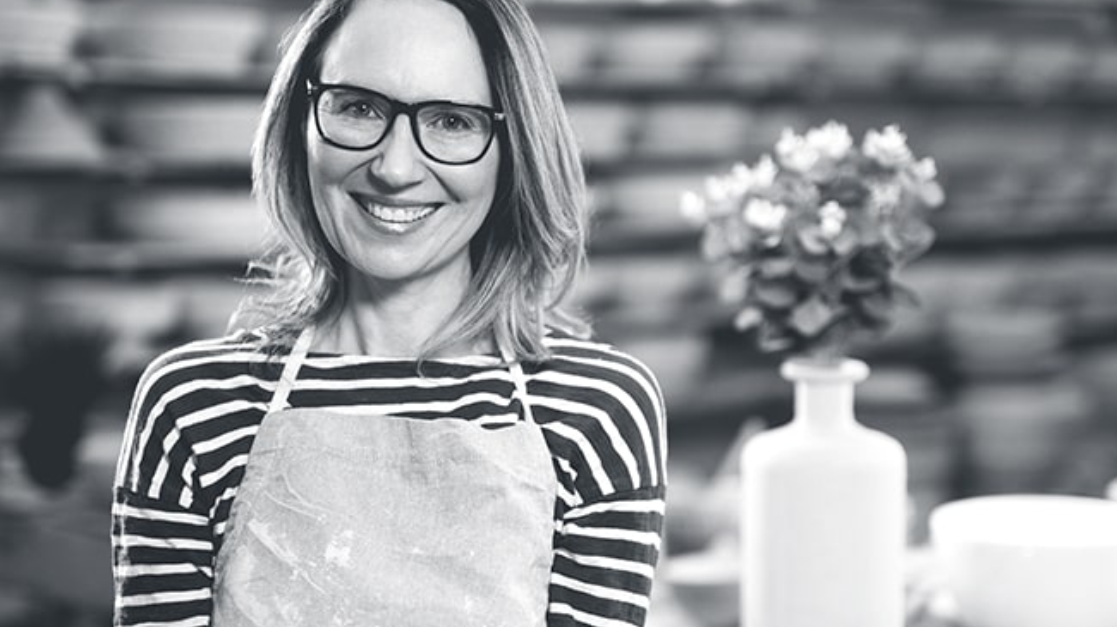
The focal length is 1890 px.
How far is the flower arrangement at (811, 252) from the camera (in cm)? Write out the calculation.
Endpoints: (680, 202), (944, 202)
Real span ≈ 29.2 cm
Span in the image = 944 - 680 = 264 px
Depth = focal length · real span / span in the image = 1890 · 29.2 / 264 = 209.0 cm
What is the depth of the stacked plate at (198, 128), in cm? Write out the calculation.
Endpoints: (118, 127), (257, 127)
Real span ≈ 36.1 cm
Span in the image = 257 - 118 = 139 px
Depth = focal length · real span / span in the image = 1890 · 36.1 / 139 = 490.9 cm
